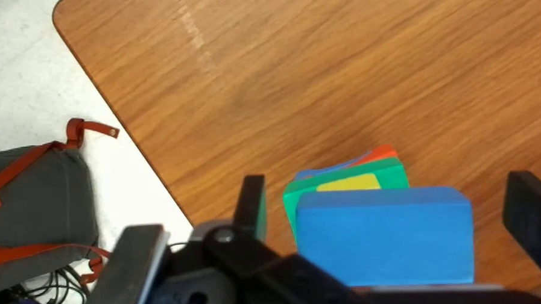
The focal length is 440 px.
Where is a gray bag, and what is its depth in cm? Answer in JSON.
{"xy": [47, 200], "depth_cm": 93.5}
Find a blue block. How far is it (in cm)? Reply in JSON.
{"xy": [385, 241], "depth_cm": 14.3}
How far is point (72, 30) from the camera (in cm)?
29.5
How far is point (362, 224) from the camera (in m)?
0.143
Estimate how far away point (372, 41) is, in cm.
28.7
